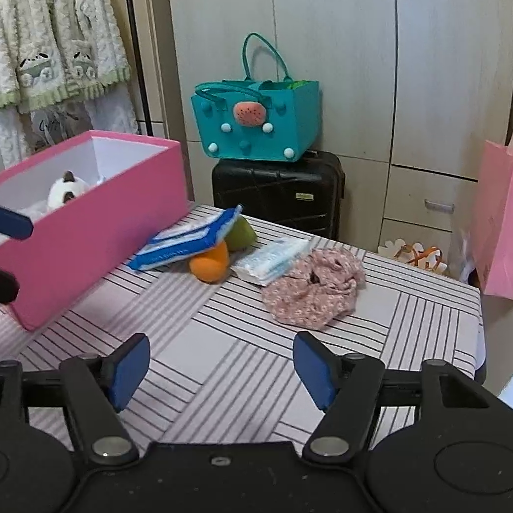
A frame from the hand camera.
Question: Does moving the pink floral scrunchie a short way to the left in the image take it farther from the orange plush toy? Format: JSON
Answer: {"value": "no"}

Question: In a copy of this image mirrored top-to-bottom, is the blue wipes pack seen at <192, 238> to the right or left of the pink floral scrunchie? Format: JSON
Answer: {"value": "left"}

Question: If a robot asked for the leftmost of the blue wipes pack seen at <192, 238> and the white tissue pack seen at <271, 258> picked the blue wipes pack seen at <192, 238>, did it make a mistake? Format: JSON
Answer: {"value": "no"}

